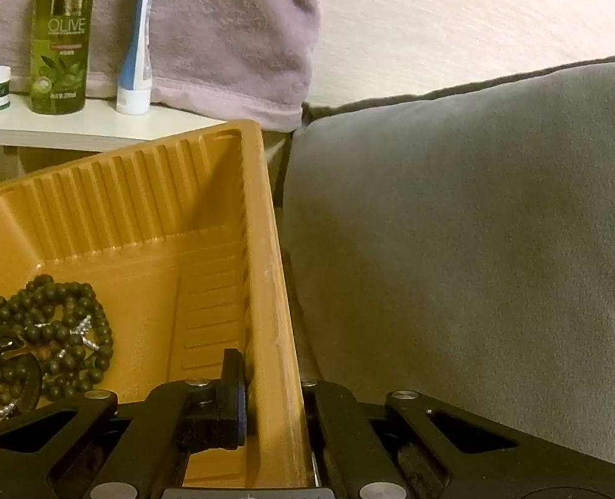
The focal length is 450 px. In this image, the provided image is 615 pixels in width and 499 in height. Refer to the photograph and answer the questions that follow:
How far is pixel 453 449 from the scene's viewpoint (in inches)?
2.63

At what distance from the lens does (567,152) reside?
16.8 centimetres

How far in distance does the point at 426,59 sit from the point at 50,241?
1.291 feet

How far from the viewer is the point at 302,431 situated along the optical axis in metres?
0.088

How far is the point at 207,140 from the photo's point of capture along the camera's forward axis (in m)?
0.279

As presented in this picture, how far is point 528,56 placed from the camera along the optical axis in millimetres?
450

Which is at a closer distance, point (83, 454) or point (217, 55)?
point (83, 454)

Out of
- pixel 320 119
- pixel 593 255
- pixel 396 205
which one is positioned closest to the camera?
pixel 593 255

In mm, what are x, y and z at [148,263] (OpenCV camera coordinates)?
(-94, 9, 258)

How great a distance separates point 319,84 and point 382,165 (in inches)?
8.40

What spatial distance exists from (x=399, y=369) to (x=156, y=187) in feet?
0.604

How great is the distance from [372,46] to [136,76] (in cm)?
23.4

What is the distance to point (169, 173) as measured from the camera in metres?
0.279

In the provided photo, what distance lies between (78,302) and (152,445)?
195 millimetres

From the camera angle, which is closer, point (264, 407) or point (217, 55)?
point (264, 407)

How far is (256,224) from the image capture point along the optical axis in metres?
0.153

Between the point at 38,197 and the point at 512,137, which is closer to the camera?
the point at 512,137

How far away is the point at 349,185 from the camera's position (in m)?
0.274

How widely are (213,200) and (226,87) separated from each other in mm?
137

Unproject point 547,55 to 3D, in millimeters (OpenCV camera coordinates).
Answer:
(294, -226, 453)

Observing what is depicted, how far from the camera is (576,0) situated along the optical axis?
416mm

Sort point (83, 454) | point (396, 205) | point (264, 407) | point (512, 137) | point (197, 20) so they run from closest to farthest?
1. point (83, 454)
2. point (264, 407)
3. point (512, 137)
4. point (396, 205)
5. point (197, 20)

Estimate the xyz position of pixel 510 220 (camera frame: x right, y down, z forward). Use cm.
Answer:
(8.9, -1.2, 18.3)
